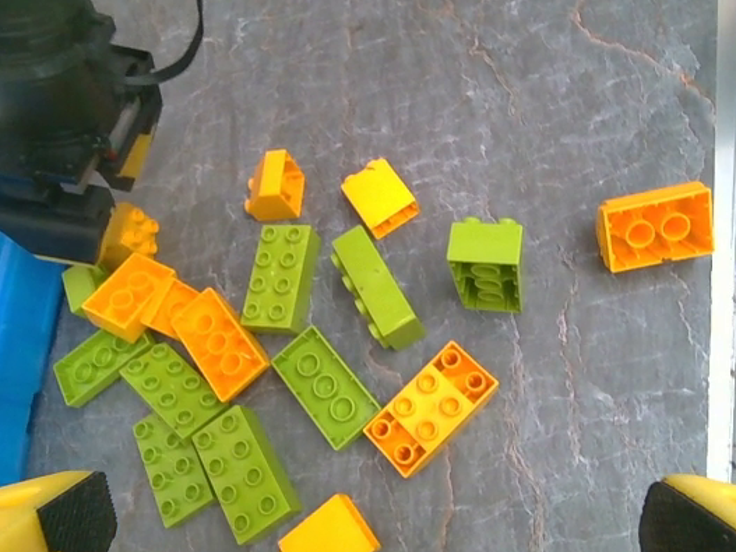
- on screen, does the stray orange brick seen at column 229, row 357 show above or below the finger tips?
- The stray orange brick seen at column 229, row 357 appears above the finger tips in the picture.
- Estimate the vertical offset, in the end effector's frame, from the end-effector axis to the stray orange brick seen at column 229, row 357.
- Go 9.2 centimetres down.
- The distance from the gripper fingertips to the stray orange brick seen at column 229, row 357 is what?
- Distance is 22.6 centimetres.
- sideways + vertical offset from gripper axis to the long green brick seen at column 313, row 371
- Move the gripper 3.4 centimetres left and 9.3 centimetres down.
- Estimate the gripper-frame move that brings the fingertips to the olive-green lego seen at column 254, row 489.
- Using the gripper's own axes, the move from the fingertips to the olive-green lego seen at column 254, row 489 is 6.2 centimetres left, 13.7 centimetres down and 13.6 centimetres forward.
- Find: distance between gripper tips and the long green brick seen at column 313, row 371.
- 20.4 centimetres, roughly.
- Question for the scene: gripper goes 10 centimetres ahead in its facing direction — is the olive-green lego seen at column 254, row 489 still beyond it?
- yes
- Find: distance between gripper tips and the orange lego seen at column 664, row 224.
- Around 22.7 centimetres, I'd say.
